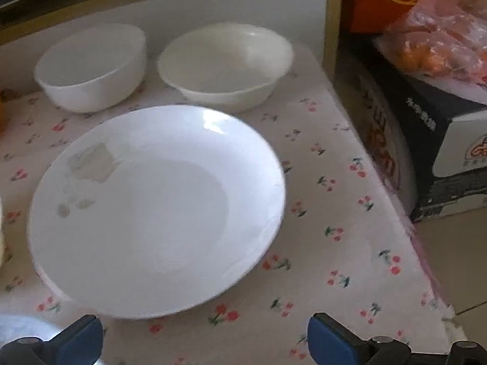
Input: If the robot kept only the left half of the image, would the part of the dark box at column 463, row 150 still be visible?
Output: No.
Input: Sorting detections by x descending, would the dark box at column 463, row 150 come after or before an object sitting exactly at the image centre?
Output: Before.
